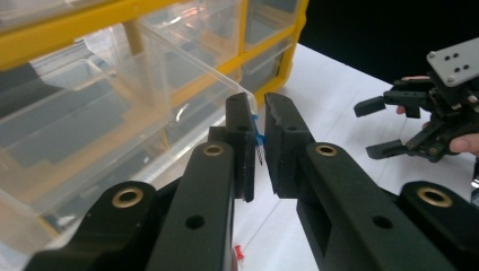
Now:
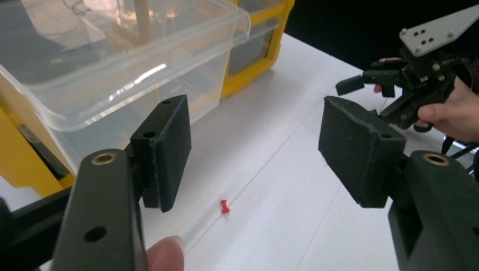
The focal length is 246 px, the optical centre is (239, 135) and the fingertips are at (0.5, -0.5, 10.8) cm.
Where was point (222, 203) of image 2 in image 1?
[236, 249]
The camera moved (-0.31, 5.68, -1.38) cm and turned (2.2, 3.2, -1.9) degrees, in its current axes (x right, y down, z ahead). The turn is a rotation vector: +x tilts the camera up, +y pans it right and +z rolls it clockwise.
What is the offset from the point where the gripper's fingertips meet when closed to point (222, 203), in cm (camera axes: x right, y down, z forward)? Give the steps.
Same point in image 1: (236, 249)
Lens distortion: small
Without the rotation = (236, 249) rotated by (-2.2, -3.2, 1.9) degrees = (218, 261)
Shift in y = 261 - 203 = 58 px
Pixels from centre = 261 - 135 = 126 px
Depth = (focal length · move down - pixels from centre · move ahead) / shift = (246 · 5.68 - 126 · (-1.38)) / 58 = (1397.28 - (-173.88)) / 58 = 1571.16 / 58 = 27.1 cm
Right of the camera = (x - centre x) · depth / focal length = (222 - 239) · 27.1 / 246 = -1.9 cm
Down from the camera = (y - centre y) · depth / focal length = (203 - 135) · 27.1 / 246 = 7.5 cm
From the fingertips = (right, down, depth) - fingertips = (-1.9, 7.5, 27.1) - (0.5, -0.5, 10.8) = (-2.4, 8.0, 16.3) cm
Between the fingers? no
